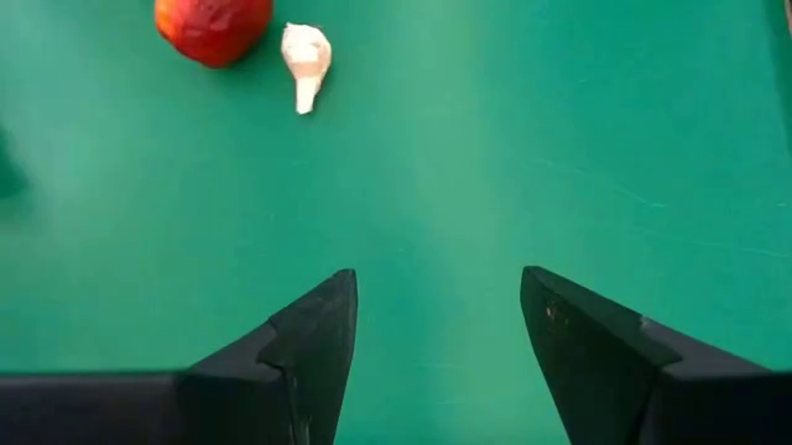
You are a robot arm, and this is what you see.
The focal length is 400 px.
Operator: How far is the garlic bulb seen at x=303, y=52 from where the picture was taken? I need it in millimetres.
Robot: Looks like 316 mm.
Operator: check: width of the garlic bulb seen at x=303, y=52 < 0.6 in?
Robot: no
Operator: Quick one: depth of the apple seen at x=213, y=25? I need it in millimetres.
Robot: I'd estimate 295 mm.
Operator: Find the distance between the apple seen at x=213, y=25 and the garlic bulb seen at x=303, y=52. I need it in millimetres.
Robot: Looks like 68 mm.
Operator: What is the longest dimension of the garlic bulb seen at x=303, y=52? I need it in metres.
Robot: About 0.069 m.
